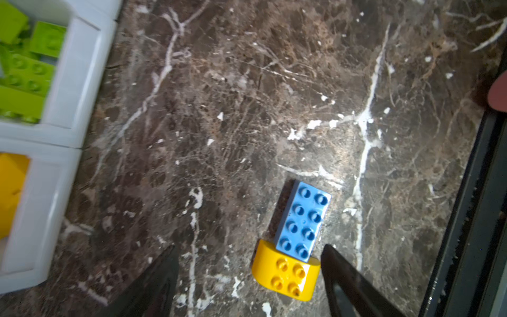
How far is the fingertip position from the on-edge blue lego at (x=309, y=200)? Measure in cm.
Distance is 9.3 cm.
From the wrist cam's point of view, where is the yellow lego at (x=284, y=274) relative to the gripper's aim, horizontally and vertically? Measure in cm.
Move 3.5 cm right and 8.1 cm down to align with the yellow lego at (x=284, y=274).
Is the lime green brick at (x=48, y=36) less than 40 cm away from the gripper tips or not? (Y/N)
Y
Where along the depth axis is the yellow lego at (x=284, y=274), counting from the camera? Measure in cm.
Maybe 16.5 cm.
